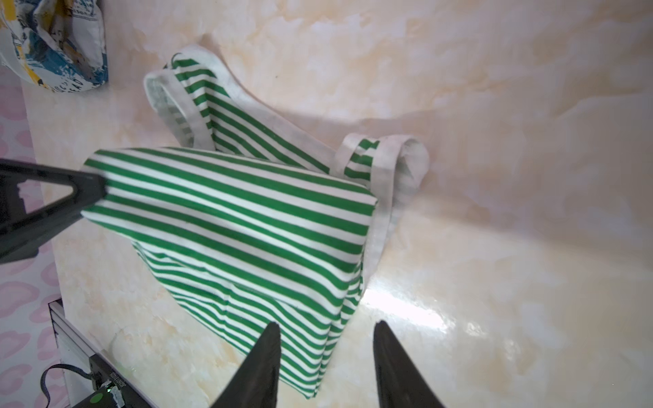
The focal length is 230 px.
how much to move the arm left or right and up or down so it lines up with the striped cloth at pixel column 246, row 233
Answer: left by 4.4 centimetres, up by 1.4 centimetres
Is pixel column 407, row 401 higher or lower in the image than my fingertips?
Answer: lower
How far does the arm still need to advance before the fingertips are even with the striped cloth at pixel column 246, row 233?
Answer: about 4.9 centimetres
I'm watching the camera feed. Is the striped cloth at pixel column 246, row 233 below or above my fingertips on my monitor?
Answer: above
